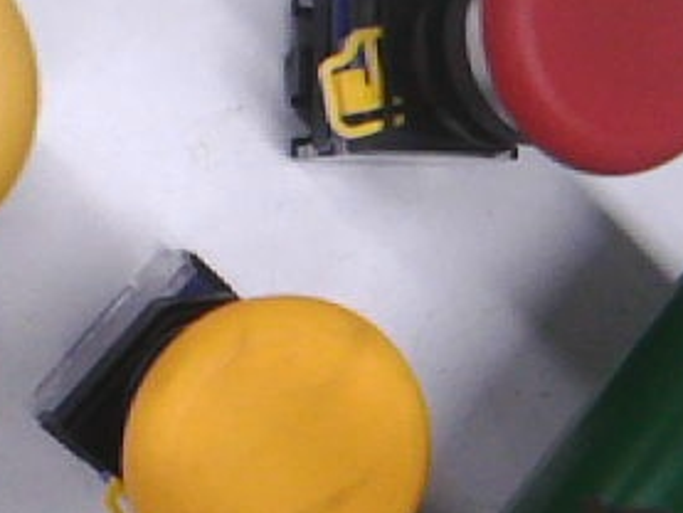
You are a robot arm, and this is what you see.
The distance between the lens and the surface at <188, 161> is 21.2 centimetres.
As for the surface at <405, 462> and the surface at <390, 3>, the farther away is the surface at <390, 3>.
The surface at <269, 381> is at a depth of 14.1 centimetres.
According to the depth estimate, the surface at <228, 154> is 21.5 centimetres from the camera.
